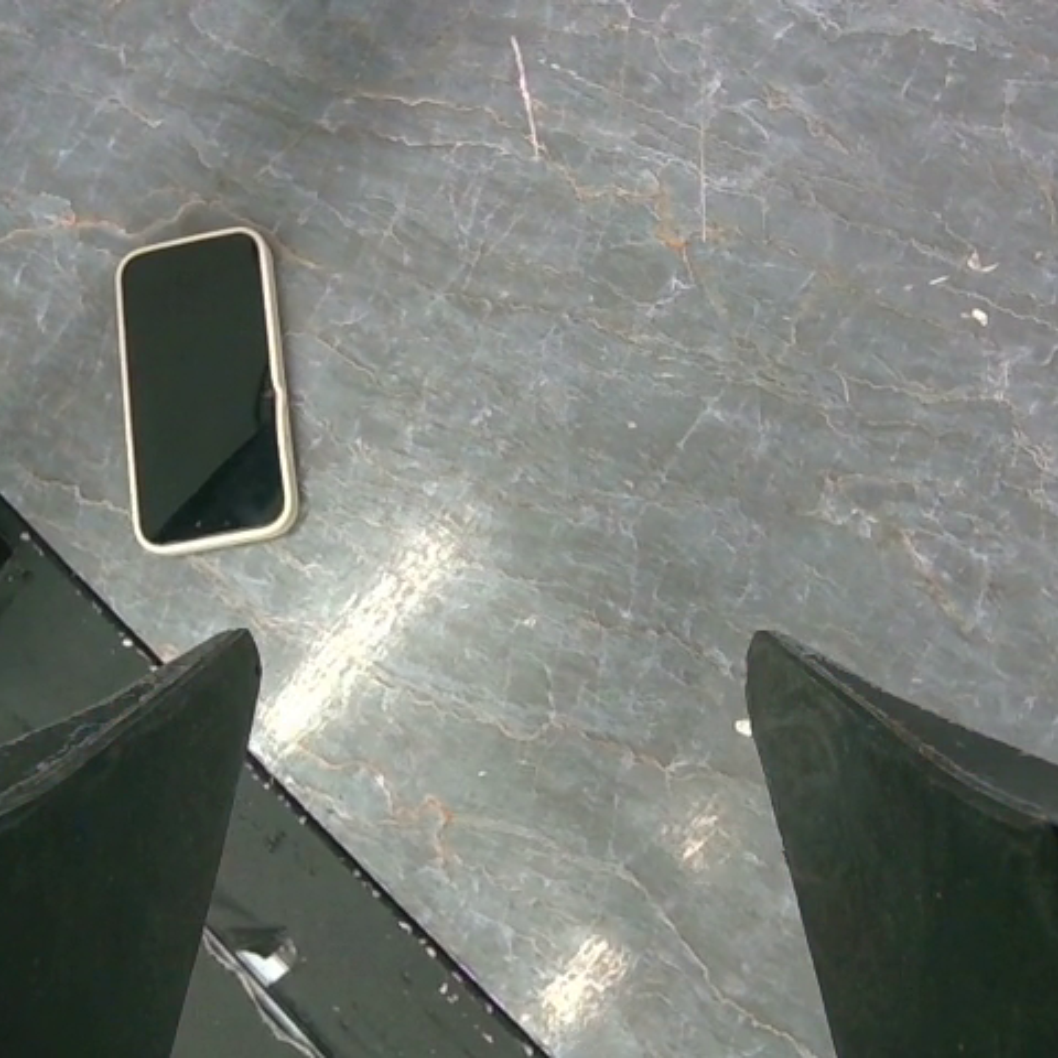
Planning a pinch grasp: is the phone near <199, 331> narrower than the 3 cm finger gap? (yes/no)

No.

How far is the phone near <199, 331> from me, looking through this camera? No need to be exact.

40 cm.

